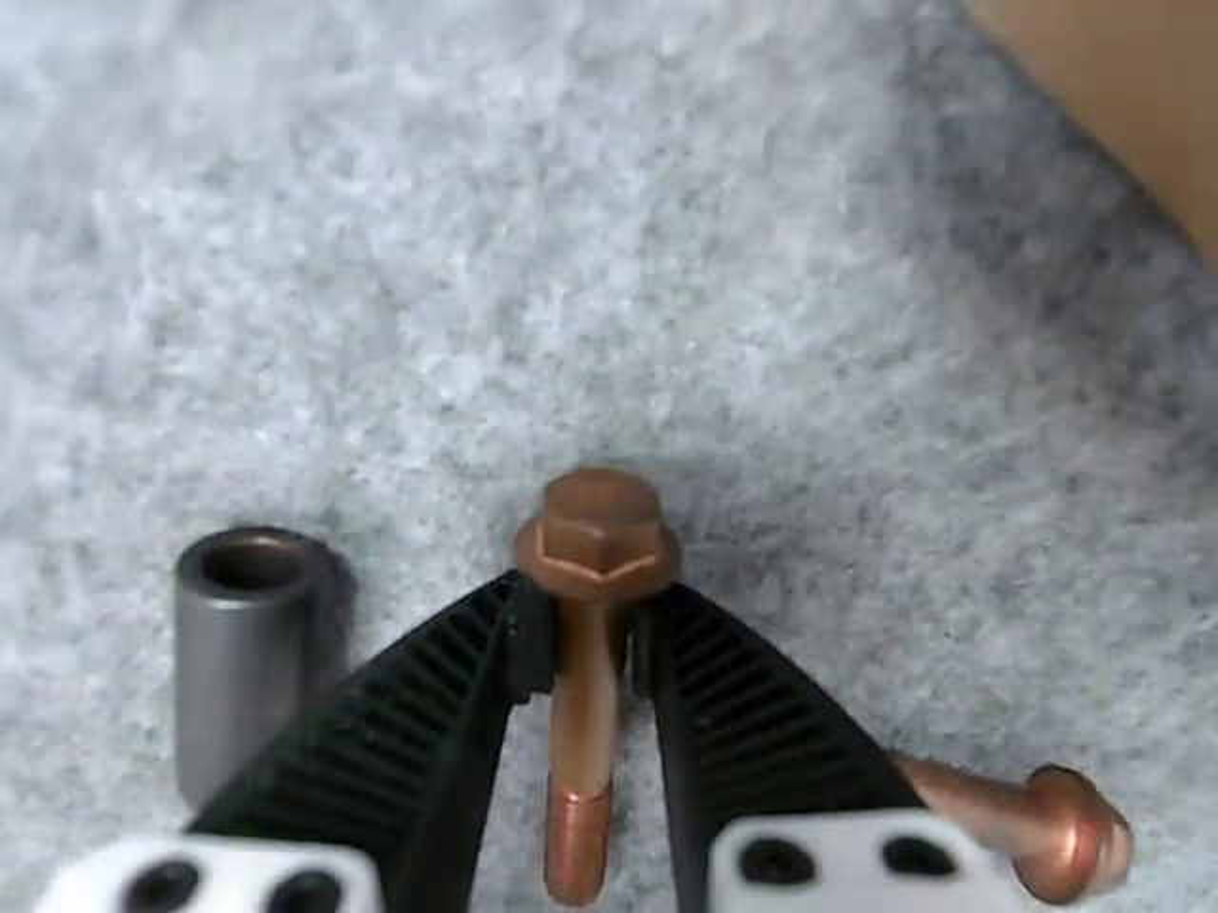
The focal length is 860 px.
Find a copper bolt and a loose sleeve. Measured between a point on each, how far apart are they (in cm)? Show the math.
Copper bolt: at (594, 552), depth ≈ 10.5 cm
Loose sleeve: at (248, 638), depth ≈ 11.4 cm
Offset in the image plane ≈ 4.7 cm
Depth offset = 11.4 − 10.5 = 0.9 cm
Distance = √(offset in the image plane² + depth offset²) = √(4.7² + 0.9²) = 4.8 cm
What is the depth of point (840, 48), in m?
0.10
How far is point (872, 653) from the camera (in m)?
0.13
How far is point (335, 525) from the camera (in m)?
0.12
